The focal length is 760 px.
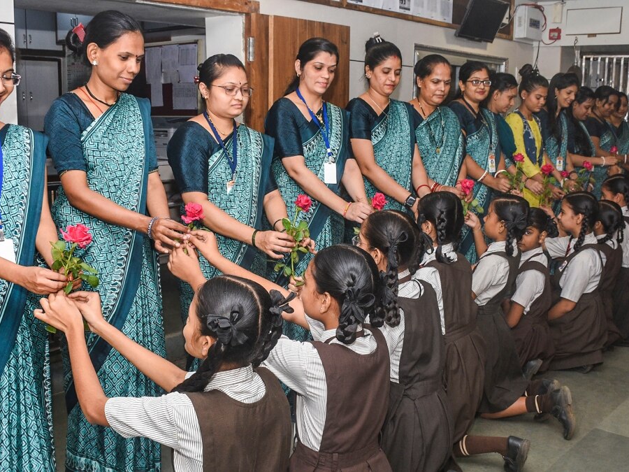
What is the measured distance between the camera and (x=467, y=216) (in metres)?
3.81

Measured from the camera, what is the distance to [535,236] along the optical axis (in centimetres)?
391

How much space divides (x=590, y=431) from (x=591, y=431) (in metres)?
0.01

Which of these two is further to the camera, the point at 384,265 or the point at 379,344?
the point at 384,265

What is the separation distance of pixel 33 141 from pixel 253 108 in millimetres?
1888

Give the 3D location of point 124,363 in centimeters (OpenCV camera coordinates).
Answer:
(-66, 44, 263)

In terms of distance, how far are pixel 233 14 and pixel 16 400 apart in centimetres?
247

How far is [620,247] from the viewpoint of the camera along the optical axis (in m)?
4.57

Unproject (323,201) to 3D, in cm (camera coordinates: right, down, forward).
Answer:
(4, -15, 327)

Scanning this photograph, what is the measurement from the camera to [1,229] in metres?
2.29

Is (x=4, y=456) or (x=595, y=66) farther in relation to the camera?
(x=595, y=66)

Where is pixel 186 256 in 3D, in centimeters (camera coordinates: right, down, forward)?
(-40, 7, 237)

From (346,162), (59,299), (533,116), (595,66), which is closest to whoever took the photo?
(59,299)

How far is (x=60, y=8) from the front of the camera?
4.08 meters

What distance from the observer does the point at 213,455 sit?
68.3 inches

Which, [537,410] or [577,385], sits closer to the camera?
[537,410]

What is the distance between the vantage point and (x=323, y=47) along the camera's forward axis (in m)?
3.31

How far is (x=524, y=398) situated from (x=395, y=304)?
1.46 m

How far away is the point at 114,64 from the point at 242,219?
75 cm

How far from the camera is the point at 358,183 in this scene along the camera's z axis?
11.8ft

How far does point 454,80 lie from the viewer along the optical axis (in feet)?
20.5

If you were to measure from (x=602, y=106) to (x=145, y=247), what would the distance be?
16.6 ft

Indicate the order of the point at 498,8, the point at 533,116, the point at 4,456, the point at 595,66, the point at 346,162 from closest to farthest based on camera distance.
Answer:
the point at 4,456 → the point at 346,162 → the point at 533,116 → the point at 498,8 → the point at 595,66
